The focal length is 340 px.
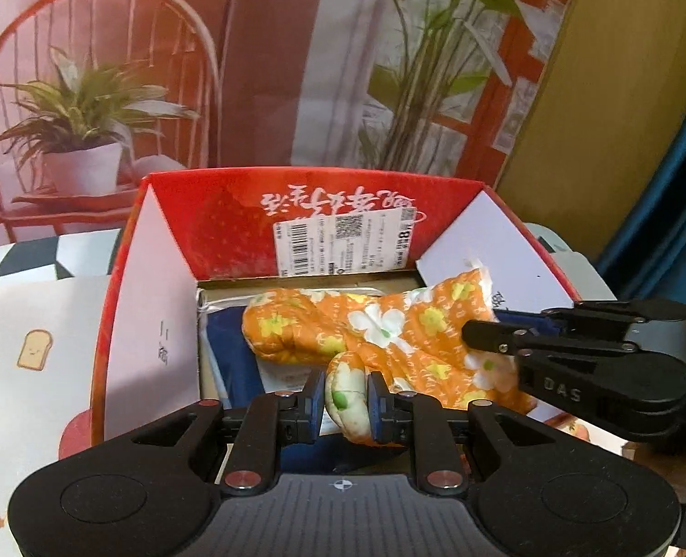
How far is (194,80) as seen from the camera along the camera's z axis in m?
0.367

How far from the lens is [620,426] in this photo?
0.090 metres

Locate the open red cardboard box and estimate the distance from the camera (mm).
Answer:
(304, 208), 281 mm

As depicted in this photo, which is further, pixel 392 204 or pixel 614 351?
pixel 392 204

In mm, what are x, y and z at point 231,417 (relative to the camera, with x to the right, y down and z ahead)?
(-33, 41, 92)

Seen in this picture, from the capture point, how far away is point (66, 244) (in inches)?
12.96

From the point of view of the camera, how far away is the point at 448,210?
324 mm

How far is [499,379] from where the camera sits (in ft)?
0.636

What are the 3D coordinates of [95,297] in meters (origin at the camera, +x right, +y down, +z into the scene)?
(-0.252, 0.015, 0.284)

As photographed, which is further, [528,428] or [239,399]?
[239,399]

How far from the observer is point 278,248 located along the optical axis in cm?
30.3

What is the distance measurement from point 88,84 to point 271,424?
1.619ft

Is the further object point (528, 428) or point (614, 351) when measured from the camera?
point (614, 351)

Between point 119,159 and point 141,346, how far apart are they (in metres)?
0.391

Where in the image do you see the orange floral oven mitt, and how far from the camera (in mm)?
[387, 332], 236 mm

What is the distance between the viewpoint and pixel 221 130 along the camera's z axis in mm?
436

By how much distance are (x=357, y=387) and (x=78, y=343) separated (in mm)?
271

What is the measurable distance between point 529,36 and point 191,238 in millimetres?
574

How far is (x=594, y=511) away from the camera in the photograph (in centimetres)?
3.8
